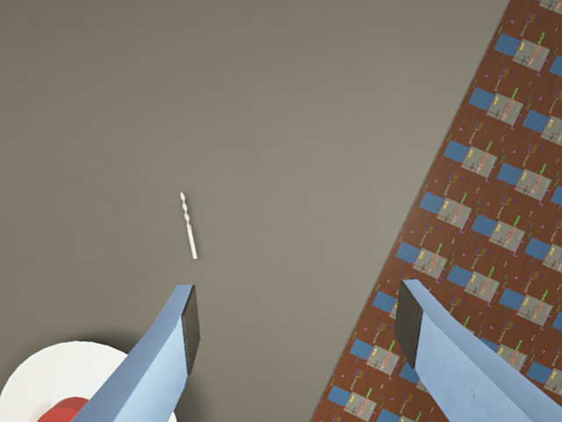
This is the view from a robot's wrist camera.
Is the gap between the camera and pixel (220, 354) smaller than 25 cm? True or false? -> False
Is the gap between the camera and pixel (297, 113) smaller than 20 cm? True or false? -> False
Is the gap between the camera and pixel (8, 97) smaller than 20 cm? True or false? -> False
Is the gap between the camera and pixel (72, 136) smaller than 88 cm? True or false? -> True
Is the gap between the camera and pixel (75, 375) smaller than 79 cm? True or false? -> True
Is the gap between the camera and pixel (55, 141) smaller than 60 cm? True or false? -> True
